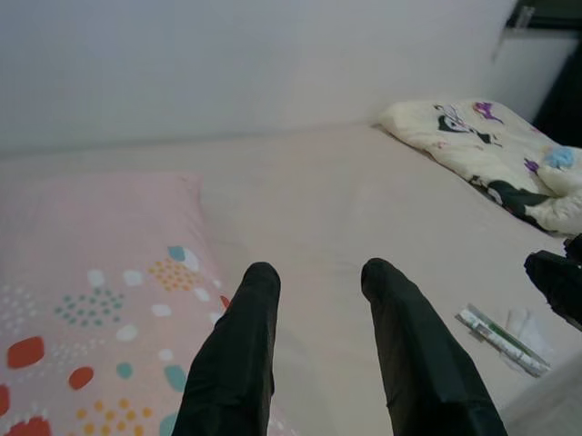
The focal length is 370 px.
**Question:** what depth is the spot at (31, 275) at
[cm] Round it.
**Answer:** around 40 cm

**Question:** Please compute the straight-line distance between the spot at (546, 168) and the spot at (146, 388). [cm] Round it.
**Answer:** around 109 cm

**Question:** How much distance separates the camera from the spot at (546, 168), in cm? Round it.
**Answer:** around 99 cm

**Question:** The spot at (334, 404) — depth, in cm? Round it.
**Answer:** around 49 cm

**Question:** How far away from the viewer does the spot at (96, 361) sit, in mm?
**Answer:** around 334 mm

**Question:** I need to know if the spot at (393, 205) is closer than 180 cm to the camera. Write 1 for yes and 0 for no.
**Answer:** 1

